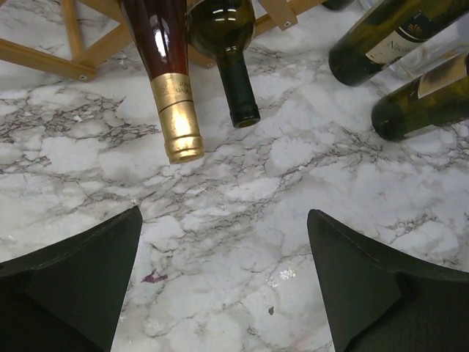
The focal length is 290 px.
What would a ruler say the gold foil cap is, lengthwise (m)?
0.065
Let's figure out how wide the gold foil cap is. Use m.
0.026
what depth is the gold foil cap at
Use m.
0.208
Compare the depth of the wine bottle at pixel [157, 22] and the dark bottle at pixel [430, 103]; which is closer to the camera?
wine bottle
